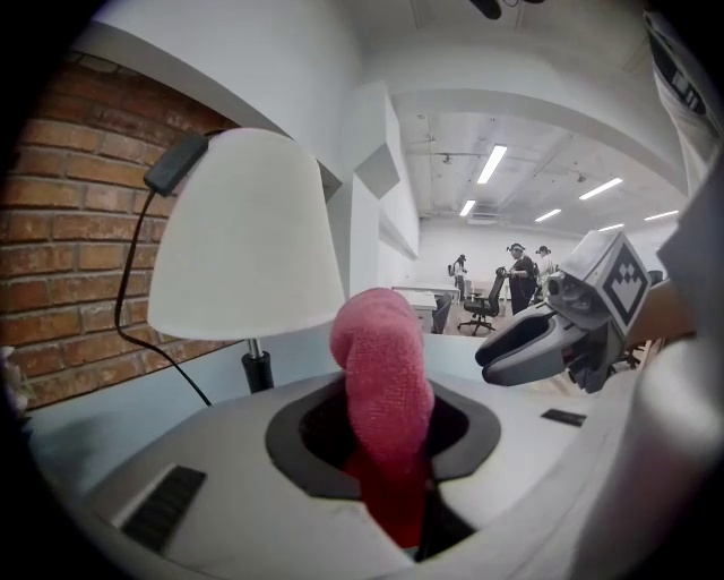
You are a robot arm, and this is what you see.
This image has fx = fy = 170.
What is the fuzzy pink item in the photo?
a cloth or towel
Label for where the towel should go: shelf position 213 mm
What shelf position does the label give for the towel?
213 mm
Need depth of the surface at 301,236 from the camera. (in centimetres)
About 12.4 cm.
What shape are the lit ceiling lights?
long, thin rectangles
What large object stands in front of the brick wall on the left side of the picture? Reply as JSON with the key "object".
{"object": "lamp"}
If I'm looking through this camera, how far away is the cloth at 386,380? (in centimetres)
About 6.8 cm.
